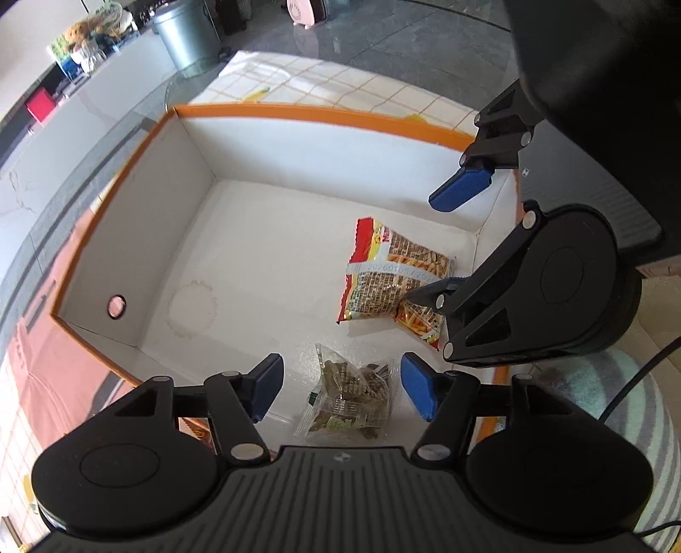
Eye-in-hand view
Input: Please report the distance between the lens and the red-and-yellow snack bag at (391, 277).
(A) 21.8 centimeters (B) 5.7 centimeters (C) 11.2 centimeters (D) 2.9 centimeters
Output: (A) 21.8 centimeters
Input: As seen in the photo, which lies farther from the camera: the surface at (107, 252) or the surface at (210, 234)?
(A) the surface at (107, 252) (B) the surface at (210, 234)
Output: (B) the surface at (210, 234)
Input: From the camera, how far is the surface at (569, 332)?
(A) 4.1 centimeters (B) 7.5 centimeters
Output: (B) 7.5 centimeters
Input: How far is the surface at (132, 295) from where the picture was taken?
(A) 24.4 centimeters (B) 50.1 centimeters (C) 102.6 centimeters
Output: (A) 24.4 centimeters
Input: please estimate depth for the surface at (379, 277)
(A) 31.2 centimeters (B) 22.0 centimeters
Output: (B) 22.0 centimeters
